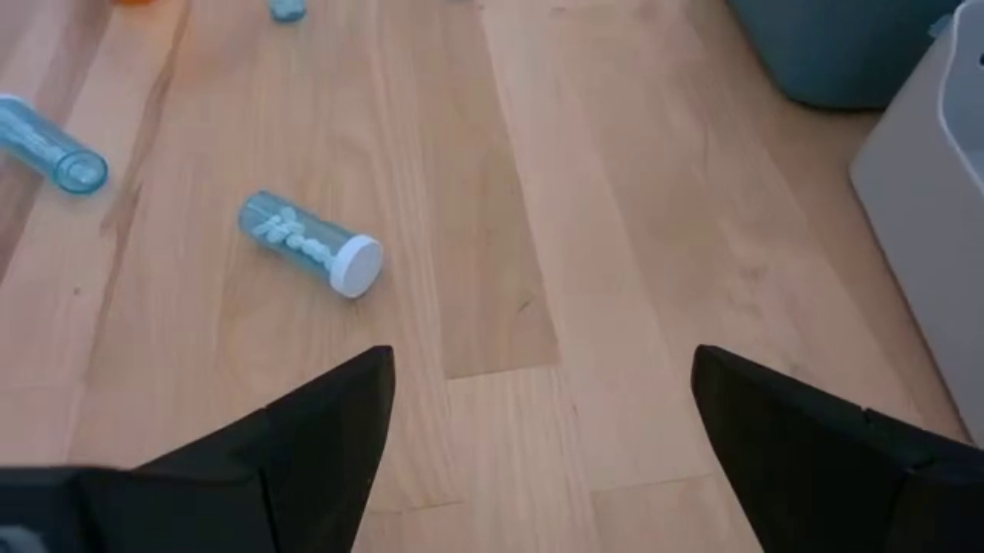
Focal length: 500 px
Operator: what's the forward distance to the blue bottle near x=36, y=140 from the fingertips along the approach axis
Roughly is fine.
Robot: 14 centimetres.
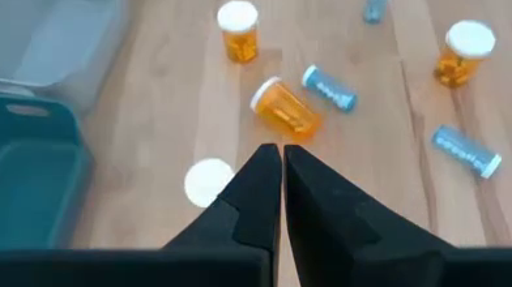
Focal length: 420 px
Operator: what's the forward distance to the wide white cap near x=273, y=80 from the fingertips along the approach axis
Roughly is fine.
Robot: 33 centimetres.
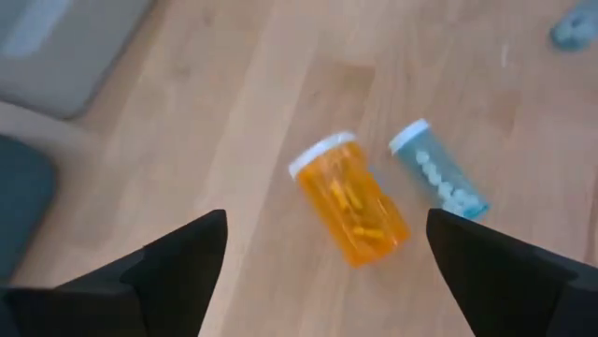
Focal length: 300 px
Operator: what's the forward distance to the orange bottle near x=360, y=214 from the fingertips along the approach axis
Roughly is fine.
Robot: 4 centimetres.
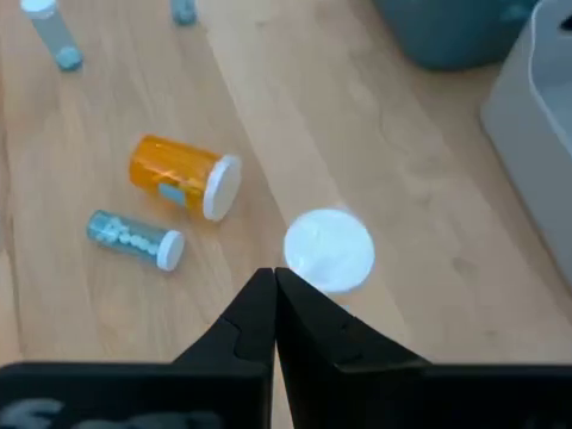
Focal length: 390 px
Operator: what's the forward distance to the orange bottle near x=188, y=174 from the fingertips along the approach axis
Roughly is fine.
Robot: 14 centimetres.
